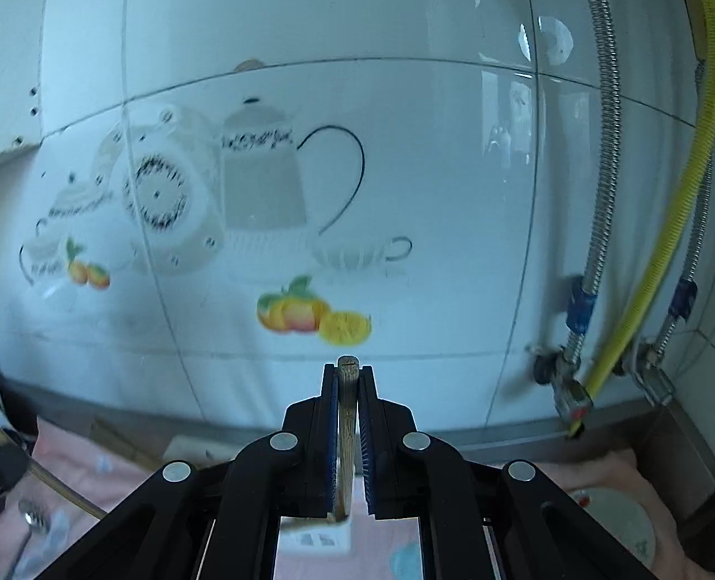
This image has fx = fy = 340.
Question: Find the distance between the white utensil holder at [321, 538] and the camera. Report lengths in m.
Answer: about 0.282 meters

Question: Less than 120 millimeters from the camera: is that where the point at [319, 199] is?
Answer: no

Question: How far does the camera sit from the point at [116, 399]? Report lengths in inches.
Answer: about 14.4 inches

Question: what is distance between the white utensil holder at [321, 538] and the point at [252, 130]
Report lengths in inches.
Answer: about 14.9 inches

